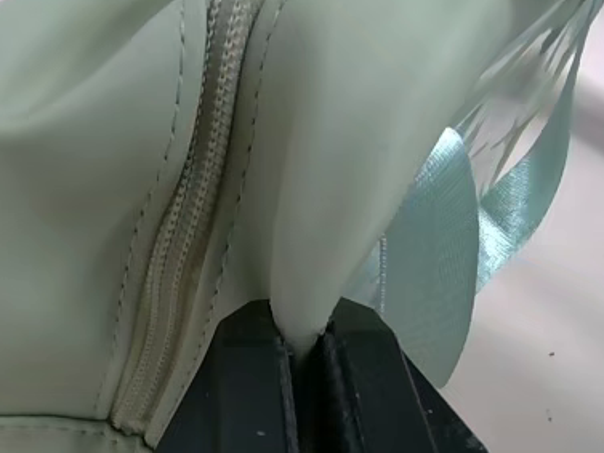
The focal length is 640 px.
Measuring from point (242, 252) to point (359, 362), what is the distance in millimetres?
33

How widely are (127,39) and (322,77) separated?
0.036 metres

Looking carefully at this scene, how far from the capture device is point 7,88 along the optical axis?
93 millimetres

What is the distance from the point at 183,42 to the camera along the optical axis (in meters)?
0.091

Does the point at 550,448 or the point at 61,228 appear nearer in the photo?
the point at 61,228

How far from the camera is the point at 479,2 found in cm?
10.4

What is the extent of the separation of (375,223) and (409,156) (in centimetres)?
1.0

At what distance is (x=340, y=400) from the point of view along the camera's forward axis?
6.8 centimetres

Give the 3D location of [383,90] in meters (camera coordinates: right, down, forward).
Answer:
(0.010, -0.017, 0.085)

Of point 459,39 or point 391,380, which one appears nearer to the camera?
point 391,380

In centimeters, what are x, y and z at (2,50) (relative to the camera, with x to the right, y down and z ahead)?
(-4.6, -2.7, 9.5)

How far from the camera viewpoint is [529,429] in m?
0.246

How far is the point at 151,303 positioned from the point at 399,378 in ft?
0.160

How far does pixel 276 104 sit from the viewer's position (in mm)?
91

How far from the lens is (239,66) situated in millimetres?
93

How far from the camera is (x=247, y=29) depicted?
93mm

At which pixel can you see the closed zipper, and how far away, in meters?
(204, 172), 0.096 meters

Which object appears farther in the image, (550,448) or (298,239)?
(550,448)
